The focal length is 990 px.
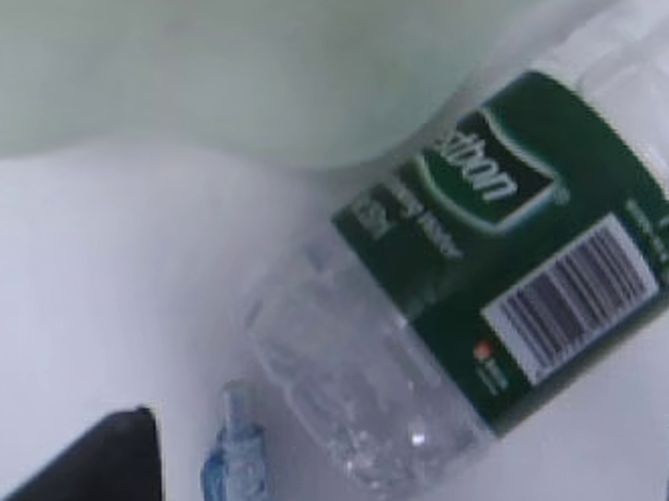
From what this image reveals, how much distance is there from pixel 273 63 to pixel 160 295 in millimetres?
61

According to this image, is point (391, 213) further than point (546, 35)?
No

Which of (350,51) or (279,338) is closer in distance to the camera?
(279,338)

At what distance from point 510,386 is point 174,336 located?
3.45 inches

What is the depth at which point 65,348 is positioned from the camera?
237 mm

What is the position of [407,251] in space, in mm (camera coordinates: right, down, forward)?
(14, 0, 188)

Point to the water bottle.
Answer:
(605,211)

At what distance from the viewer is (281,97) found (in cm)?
23.2

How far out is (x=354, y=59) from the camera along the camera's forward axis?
23.2 centimetres

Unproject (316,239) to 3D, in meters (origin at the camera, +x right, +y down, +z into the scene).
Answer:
(-0.004, -0.002, 0.199)

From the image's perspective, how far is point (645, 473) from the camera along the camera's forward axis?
0.823ft

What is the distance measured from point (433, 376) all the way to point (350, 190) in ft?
0.21

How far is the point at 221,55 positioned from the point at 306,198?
3.9 centimetres

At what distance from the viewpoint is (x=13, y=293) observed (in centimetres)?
23.5

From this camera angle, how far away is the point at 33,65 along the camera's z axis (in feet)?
0.75

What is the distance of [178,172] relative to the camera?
0.23 meters

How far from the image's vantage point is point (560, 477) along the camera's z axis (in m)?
0.25
